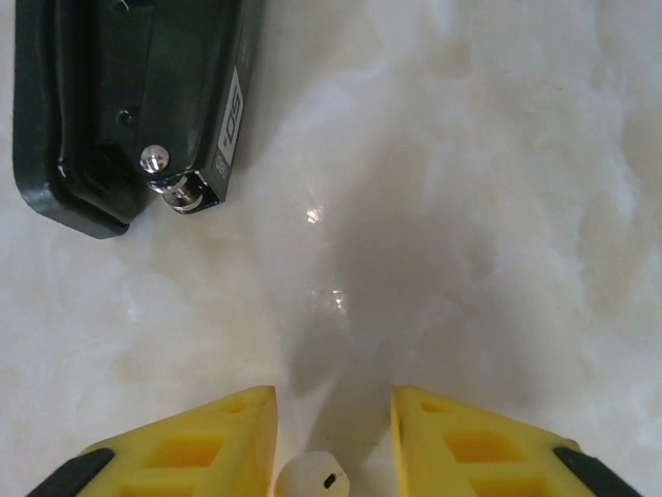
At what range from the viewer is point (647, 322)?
0.093 meters

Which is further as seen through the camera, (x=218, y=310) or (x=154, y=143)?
(x=218, y=310)

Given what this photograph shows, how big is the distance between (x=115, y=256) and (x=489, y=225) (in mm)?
98

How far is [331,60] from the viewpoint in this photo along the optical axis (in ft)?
0.372

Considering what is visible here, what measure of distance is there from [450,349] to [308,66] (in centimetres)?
8.5

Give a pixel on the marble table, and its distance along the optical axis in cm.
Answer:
(465, 208), 10.2 cm

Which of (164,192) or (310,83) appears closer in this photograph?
(164,192)

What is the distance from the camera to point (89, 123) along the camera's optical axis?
8.4 cm

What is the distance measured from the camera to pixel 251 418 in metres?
0.074

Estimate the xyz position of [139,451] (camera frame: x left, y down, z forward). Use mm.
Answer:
(30, 31, 63)

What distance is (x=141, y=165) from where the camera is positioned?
0.270 feet

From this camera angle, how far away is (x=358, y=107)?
110 millimetres

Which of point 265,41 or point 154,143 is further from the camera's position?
point 265,41

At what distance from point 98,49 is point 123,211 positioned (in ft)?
0.119

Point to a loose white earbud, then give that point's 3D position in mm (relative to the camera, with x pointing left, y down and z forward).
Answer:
(307, 478), at (5, 48, 85)

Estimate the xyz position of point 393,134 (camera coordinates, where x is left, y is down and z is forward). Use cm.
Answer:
(-1.6, -3.1, 10.8)

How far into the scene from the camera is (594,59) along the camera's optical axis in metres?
0.106

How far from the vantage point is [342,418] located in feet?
0.313

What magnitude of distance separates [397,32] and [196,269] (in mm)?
85
